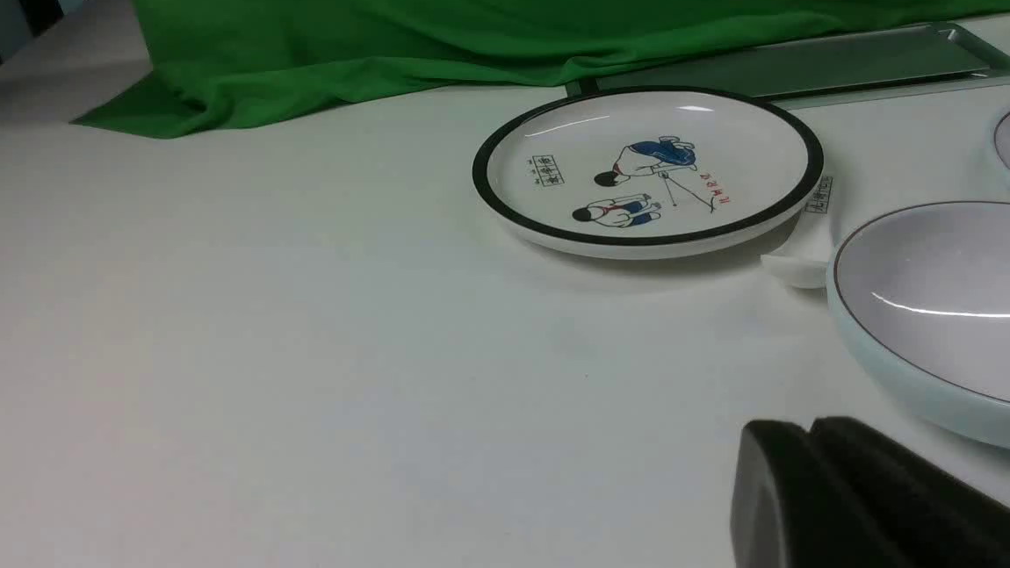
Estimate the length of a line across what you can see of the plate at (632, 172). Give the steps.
Physical size ≈ 18.6 cm
Edges: (473, 179), (822, 167)
Apparent size = √((822 - 473)² + (179 - 167)²) = 349 px
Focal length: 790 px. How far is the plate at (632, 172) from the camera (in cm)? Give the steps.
Depth = focal length · physical size / apparent size = 790 · 18.6 / 349 = 42.1 cm
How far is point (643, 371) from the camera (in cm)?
33.8
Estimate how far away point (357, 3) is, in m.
0.598
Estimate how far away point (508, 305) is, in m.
0.386
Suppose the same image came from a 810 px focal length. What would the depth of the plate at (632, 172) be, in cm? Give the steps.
Depth = focal length · physical size / apparent size = 810 · 18.6 / 349 = 43.2 cm
